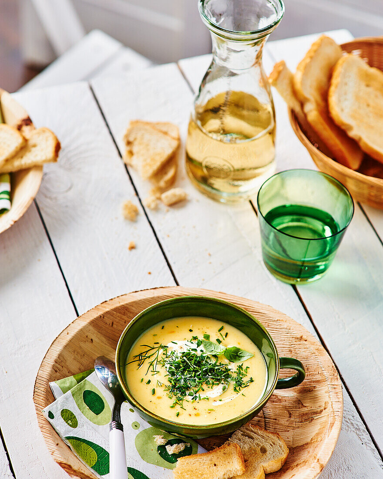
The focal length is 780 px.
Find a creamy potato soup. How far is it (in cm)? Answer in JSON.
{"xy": [196, 371], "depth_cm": 59.5}
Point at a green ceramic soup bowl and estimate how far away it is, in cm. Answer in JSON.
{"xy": [219, 315], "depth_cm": 62.2}
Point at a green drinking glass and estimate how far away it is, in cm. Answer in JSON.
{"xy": [302, 223], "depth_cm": 74.3}
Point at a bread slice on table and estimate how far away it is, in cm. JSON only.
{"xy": [317, 100], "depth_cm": 78.2}
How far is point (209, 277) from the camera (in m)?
0.730
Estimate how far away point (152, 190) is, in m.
0.801
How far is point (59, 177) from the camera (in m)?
0.817
